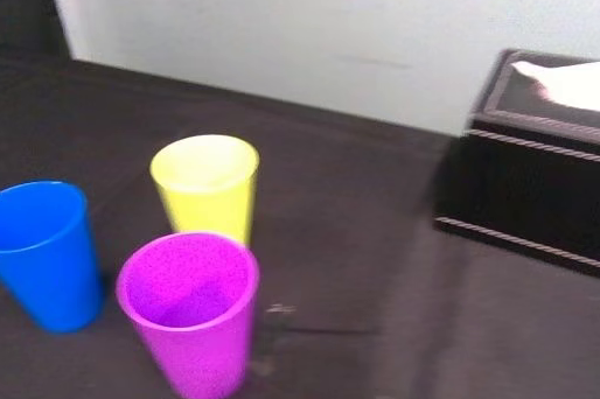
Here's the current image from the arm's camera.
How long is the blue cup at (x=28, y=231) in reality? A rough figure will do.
about 9 cm
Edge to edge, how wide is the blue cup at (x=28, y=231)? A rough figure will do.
about 6 cm
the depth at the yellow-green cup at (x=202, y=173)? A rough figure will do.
about 32 cm
